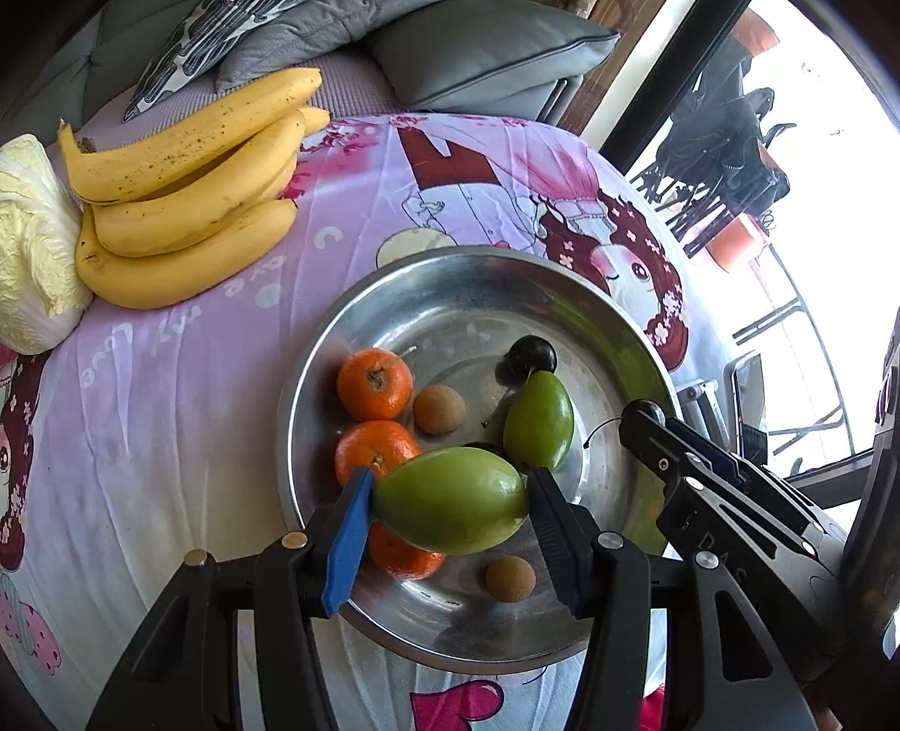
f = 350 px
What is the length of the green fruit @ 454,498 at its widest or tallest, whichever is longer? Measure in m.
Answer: It's 0.051 m long.
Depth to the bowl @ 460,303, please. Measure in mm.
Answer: That's 209 mm.
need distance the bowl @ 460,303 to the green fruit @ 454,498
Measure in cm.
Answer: Close to 13.8 cm.
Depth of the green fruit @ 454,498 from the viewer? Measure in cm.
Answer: Depth: 10.1 cm.
